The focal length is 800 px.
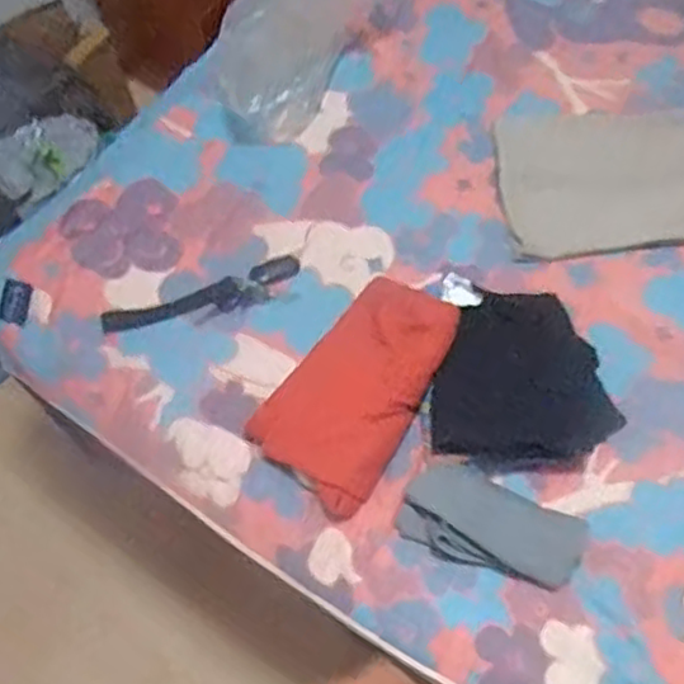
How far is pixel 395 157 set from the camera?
1.07 m

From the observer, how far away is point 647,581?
0.80 metres

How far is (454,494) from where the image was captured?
0.84m

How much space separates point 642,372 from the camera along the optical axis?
91.4 centimetres

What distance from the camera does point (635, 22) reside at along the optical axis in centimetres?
117.3

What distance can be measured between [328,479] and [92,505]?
0.89 m

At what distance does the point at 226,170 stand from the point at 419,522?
1.780 feet

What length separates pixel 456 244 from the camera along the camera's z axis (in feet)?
3.31

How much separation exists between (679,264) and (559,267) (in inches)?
5.85

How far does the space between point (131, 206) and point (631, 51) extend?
0.74 m

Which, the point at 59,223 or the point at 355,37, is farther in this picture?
the point at 355,37

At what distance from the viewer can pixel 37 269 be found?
3.206 ft

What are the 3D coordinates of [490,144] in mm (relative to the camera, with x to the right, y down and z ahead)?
(200, -267, 1077)

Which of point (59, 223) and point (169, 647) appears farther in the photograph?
point (169, 647)

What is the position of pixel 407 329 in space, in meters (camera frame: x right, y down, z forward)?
(0.073, -0.014, 0.885)

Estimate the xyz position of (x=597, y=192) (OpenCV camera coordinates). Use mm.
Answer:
(334, -196, 1037)

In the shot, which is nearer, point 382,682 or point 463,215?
point 382,682

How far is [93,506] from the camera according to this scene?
5.181 ft

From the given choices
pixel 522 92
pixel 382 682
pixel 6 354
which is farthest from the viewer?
pixel 522 92

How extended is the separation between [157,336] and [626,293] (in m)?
0.57

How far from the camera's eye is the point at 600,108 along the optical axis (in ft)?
3.62

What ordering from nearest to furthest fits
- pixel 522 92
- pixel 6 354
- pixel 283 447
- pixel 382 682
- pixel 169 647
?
pixel 382 682 → pixel 283 447 → pixel 6 354 → pixel 522 92 → pixel 169 647

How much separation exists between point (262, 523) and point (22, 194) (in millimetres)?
959
